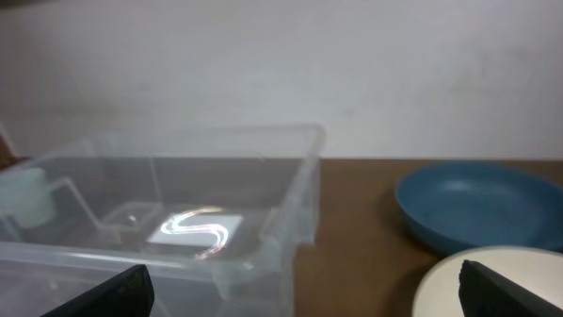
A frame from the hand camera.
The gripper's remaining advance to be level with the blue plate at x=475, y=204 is 31.0 cm.
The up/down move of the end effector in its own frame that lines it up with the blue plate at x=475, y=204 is 15.9 cm down.
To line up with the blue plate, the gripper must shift right.
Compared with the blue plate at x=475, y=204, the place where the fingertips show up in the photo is lower.
